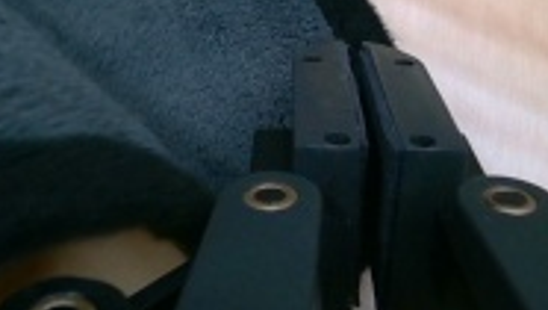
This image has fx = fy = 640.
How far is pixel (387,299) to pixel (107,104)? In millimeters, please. 47 millimeters
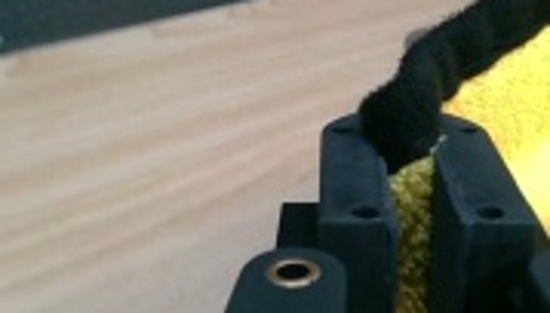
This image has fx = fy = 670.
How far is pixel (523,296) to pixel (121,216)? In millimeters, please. 221 millimeters
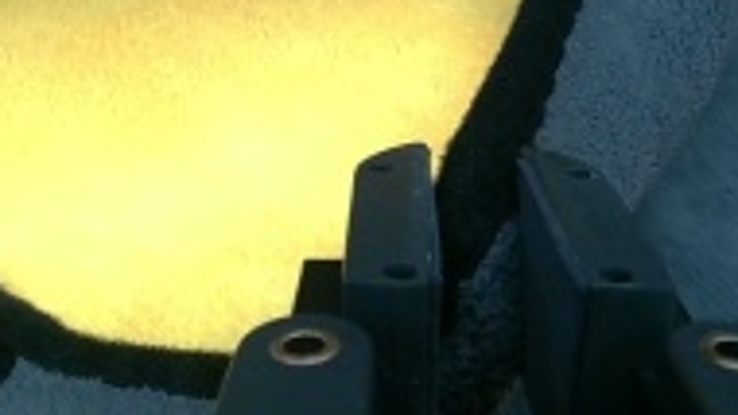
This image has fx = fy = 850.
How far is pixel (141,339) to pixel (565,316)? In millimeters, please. 78 millimeters
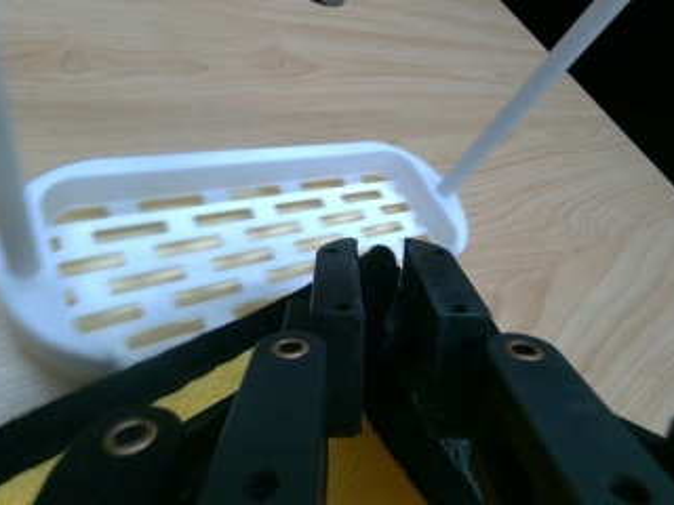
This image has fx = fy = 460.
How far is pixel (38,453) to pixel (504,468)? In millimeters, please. 72 millimeters
